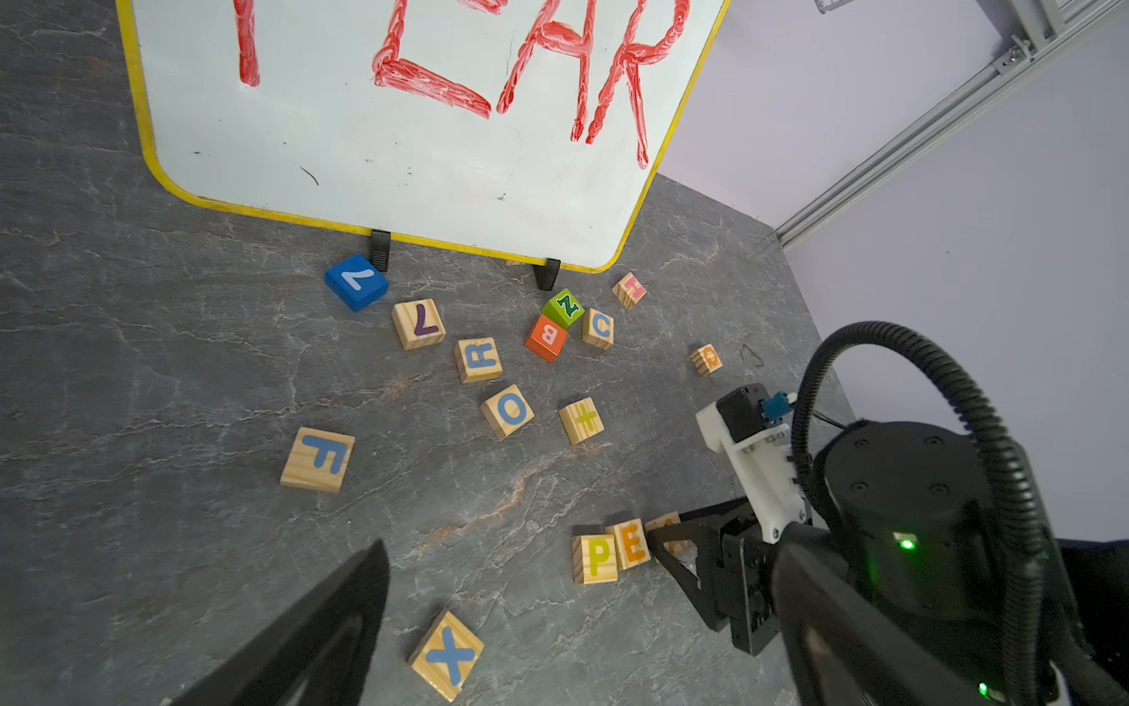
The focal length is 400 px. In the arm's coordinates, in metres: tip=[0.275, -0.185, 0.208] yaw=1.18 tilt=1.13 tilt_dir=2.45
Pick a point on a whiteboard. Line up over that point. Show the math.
Whiteboard: pixel (291, 140)
Spot straight below the gripper: (394, 604)
Gap right in the image: about -0.130 m
Gap up in the image: about 0.235 m
Image right, in the arm's axes = (cos(yaw), sin(yaw)) = (cos(1.18), sin(1.18)) = (0.381, 0.925)
Image up, in the arm's axes = (-sin(yaw), cos(yaw)) = (-0.925, 0.381)
Move = gap right * image right + gap up * image up = -0.130 * (0.381, 0.925) + 0.235 * (-0.925, 0.381) = (-0.267, -0.031) m
Goal = tip + move = (0.275, -0.185) + (-0.267, -0.031) = (0.008, -0.216) m
Distance to move = sqrt((-0.267)^2 + (-0.031)^2) = 0.269 m
Already lined up (within 0.02 m)? 0.269 >= 0.02, so no
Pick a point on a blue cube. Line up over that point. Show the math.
Blue cube: pixel (354, 277)
Spot straight below the gripper: (394, 604)
Gap right in the image: about -0.075 m
Gap up in the image: about 0.189 m
Image right, in the arm's axes = (cos(yaw), sin(yaw)) = (cos(1.18), sin(1.18)) = (0.381, 0.925)
Image up, in the arm's axes = (-sin(yaw), cos(yaw)) = (-0.925, 0.381)
Move = gap right * image right + gap up * image up = -0.075 * (0.381, 0.925) + 0.189 * (-0.925, 0.381) = (-0.203, 0.003) m
Goal = tip + move = (0.275, -0.185) + (-0.203, 0.003) = (0.072, -0.182) m
Distance to move = sqrt((-0.203)^2 + 0.003^2) = 0.203 m
Already lined up (within 0.02 m)? 0.203 >= 0.02, so no
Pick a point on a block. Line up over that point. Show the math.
Block: pixel (319, 452)
Spot straight below the gripper: (394, 604)
Gap right in the image: about -0.062 m
Gap up in the image: about 0.071 m
Image right, in the arm's axes = (cos(yaw), sin(yaw)) = (cos(1.18), sin(1.18)) = (0.381, 0.925)
Image up, in the arm's axes = (-sin(yaw), cos(yaw)) = (-0.925, 0.381)
Move = gap right * image right + gap up * image up = -0.062 * (0.381, 0.925) + 0.071 * (-0.925, 0.381) = (-0.089, -0.030) m
Goal = tip + move = (0.275, -0.185) + (-0.089, -0.030) = (0.186, -0.215) m
Distance to move = sqrt((-0.089)^2 + (-0.030)^2) = 0.094 m
Already lined up (within 0.02 m)? 0.094 >= 0.02, so no
